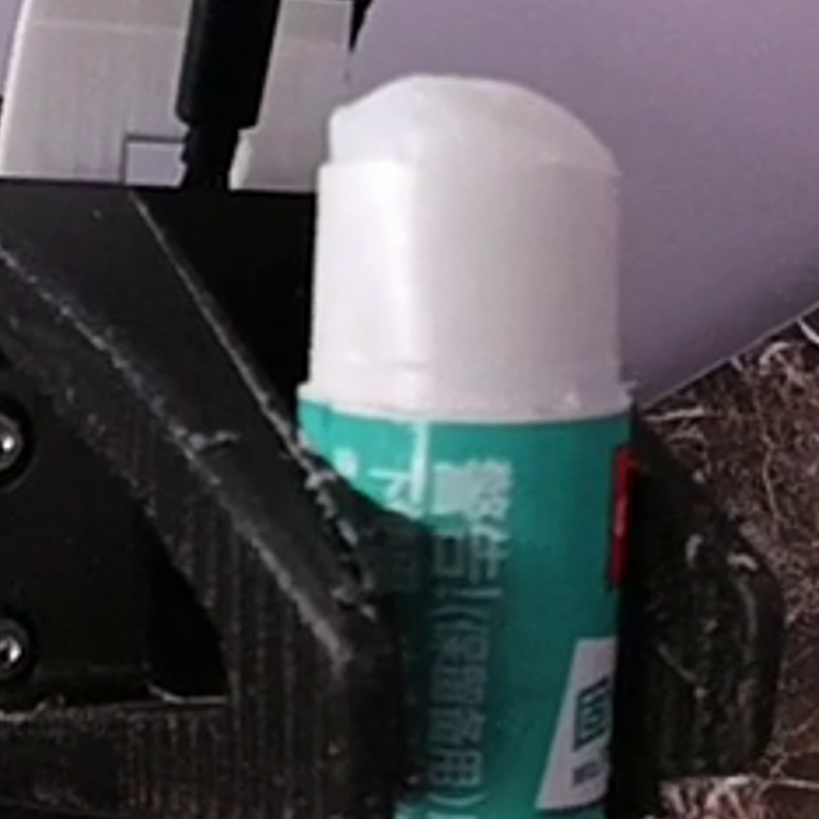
How far does the camera sit from the green-and-white glue stick? Answer in cm. Return JSON. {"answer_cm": 7.3}
Planning a pinch grasp on the small white cap near 467,197: how wide is it? Answer in cm. Return JSON. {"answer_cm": 2.0}
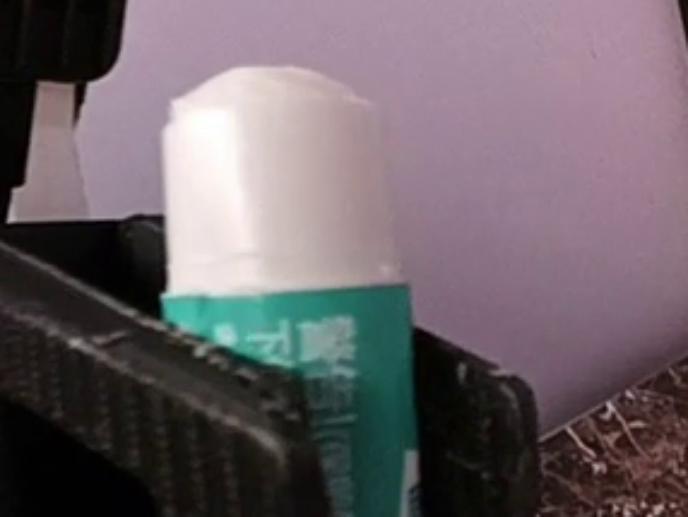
How far does the camera sit from the glue stick? Answer in cm. Return JSON. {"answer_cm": 6.9}
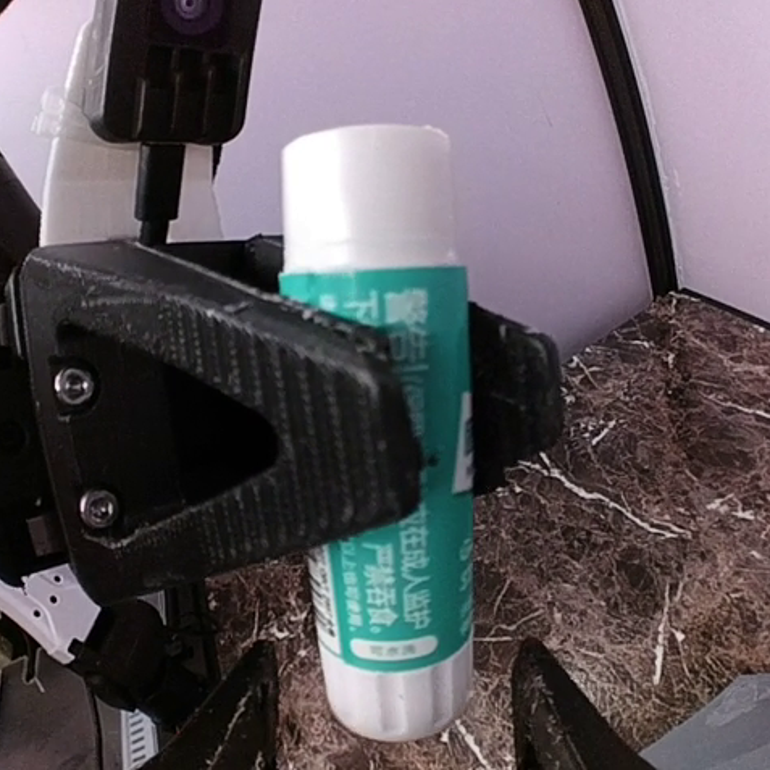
How far does the camera sit from the small white cap near 367,189? Answer in cm. Return JSON. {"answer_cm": 5.9}
